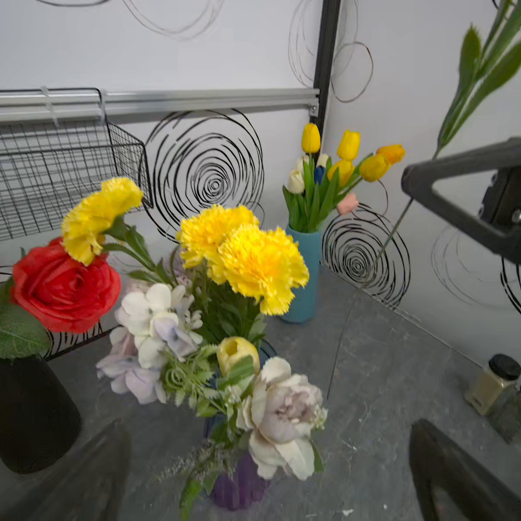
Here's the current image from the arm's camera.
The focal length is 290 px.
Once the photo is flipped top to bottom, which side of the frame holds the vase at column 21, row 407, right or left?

Left.

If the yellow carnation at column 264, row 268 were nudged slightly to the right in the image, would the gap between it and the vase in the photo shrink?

No.

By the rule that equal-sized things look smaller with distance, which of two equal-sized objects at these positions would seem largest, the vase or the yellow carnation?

The yellow carnation.

